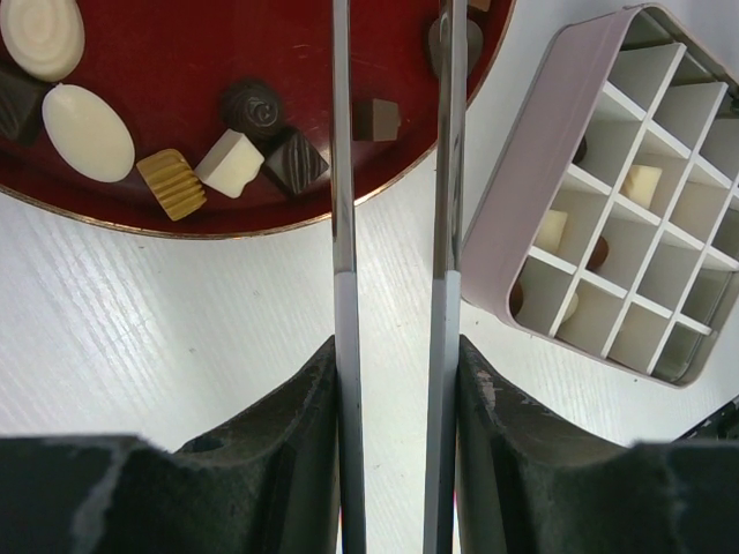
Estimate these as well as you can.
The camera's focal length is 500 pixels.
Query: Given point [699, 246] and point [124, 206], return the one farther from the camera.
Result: point [699, 246]
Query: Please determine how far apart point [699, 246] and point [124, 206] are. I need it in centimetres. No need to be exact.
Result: 32 cm
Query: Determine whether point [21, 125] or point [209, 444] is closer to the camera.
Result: point [209, 444]
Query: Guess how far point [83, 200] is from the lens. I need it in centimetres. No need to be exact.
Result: 22 cm
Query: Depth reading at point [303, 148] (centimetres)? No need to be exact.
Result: 24 cm
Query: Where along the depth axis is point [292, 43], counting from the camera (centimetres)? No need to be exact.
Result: 24 cm
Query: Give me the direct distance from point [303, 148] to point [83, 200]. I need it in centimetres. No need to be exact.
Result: 10 cm
